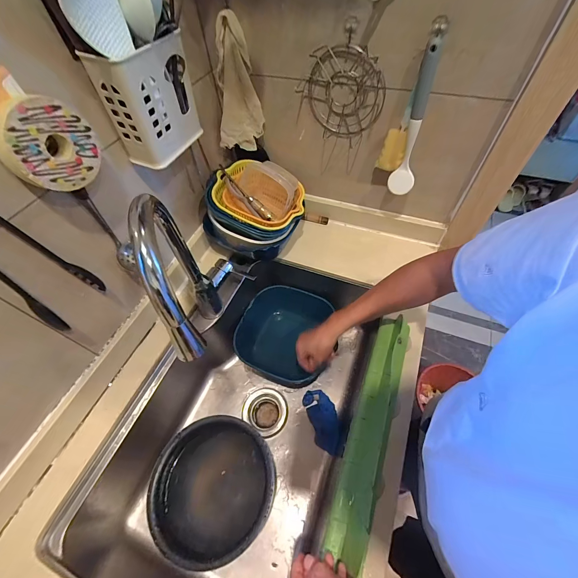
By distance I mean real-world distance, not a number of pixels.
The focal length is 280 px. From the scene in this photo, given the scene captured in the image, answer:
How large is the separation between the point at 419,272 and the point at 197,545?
2.079ft

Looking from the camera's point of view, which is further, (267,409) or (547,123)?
(267,409)

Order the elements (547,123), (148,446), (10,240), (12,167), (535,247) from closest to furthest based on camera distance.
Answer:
1. (535,247)
2. (12,167)
3. (10,240)
4. (547,123)
5. (148,446)

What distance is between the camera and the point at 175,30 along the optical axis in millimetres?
407

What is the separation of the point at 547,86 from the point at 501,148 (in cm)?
10.7

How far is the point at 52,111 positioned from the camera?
0.336m

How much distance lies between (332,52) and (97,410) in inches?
31.41

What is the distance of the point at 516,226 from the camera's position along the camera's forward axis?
0.993 ft

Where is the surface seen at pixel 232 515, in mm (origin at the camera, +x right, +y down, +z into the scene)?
(-111, 448, 575)

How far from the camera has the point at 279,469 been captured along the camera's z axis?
0.658 meters

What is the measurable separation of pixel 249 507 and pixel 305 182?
80.3cm

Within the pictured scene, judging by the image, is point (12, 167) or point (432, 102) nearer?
point (12, 167)

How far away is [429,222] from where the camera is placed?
689 millimetres

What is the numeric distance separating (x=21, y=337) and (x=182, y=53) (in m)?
0.498

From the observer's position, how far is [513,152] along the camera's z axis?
0.510 meters

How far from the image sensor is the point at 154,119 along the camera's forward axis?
42.6 centimetres

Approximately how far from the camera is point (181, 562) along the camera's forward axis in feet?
1.587

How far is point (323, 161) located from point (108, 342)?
0.647m

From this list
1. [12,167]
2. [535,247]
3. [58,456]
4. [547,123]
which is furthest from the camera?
[58,456]

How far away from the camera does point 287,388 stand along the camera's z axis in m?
0.759

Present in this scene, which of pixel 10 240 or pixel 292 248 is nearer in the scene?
pixel 10 240

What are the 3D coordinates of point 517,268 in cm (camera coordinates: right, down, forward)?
(23.9, -2.2, 29.2)

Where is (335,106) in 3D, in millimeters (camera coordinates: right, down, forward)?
(96, -372, 562)
